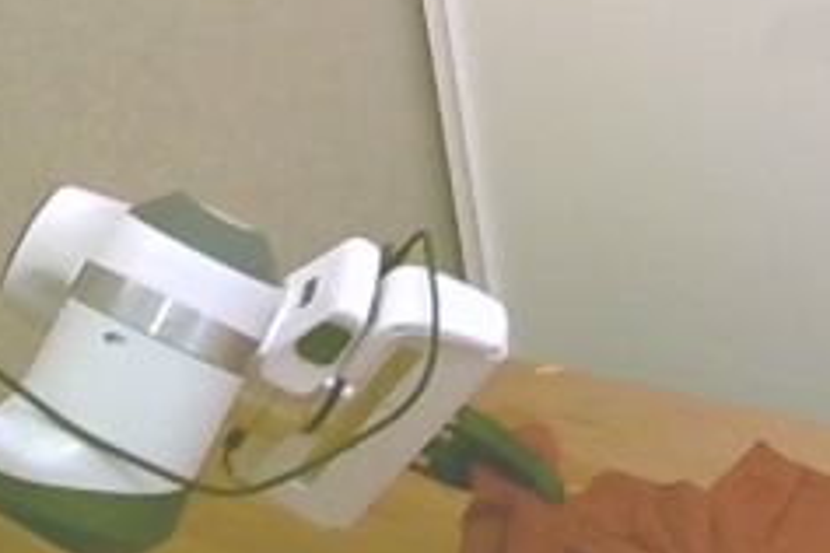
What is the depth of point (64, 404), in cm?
63.6
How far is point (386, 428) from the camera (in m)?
0.803
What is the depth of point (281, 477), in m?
0.832
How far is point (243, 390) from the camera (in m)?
0.677
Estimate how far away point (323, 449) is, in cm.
82.0
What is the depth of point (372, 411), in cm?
79.8
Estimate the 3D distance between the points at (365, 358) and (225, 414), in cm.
10.6
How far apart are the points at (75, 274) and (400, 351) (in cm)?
18.2
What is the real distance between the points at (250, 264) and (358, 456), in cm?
20.5
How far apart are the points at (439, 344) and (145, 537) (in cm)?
19.0
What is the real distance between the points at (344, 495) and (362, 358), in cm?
12.7
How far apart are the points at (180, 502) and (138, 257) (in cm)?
11.8
